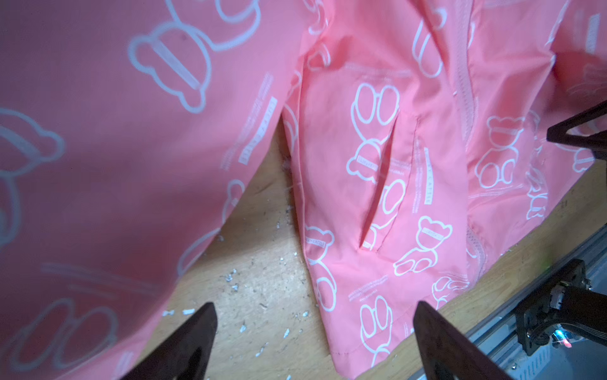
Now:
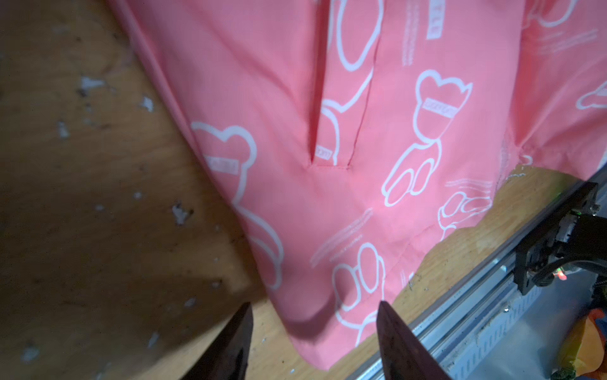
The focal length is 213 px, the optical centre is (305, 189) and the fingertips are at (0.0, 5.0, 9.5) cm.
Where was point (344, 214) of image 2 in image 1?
[370, 275]
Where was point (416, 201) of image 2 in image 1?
[416, 276]
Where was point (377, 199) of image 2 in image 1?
[390, 270]
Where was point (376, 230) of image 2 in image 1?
[388, 289]
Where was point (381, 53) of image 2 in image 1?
[401, 207]
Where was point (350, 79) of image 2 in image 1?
[386, 217]
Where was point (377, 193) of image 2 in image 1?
[390, 266]
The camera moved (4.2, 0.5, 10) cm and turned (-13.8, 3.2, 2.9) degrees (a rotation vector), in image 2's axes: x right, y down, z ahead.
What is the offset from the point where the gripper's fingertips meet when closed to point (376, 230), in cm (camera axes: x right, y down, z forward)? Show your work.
Match in image 1: (388, 289)
Lens distortion: small, but non-square pixels can throw off triangulation
Estimated depth ≈ 11.2 cm
Right of the camera ≈ 3.7 cm
Down from the camera ≈ 2.0 cm
Offset = (right, down, depth) − fingertips = (3.7, 2.0, 11.2) − (0.0, 5.0, 9.5) = (3.7, -3.0, 1.7) cm
If I closed now, would that point be between the fingertips? no
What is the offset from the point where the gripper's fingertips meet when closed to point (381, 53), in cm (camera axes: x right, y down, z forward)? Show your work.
Match in image 1: (401, 207)
Lens distortion: small, but non-square pixels can throw off triangulation
Estimated depth ≈ 7.8 cm
Right of the camera ≈ 2.8 cm
Down from the camera ≈ -4.7 cm
Offset = (right, down, depth) − fingertips = (2.8, -4.7, 7.8) − (0.0, 5.0, 9.5) = (2.8, -9.7, -1.7) cm
If I closed now, would that point be between the fingertips? no
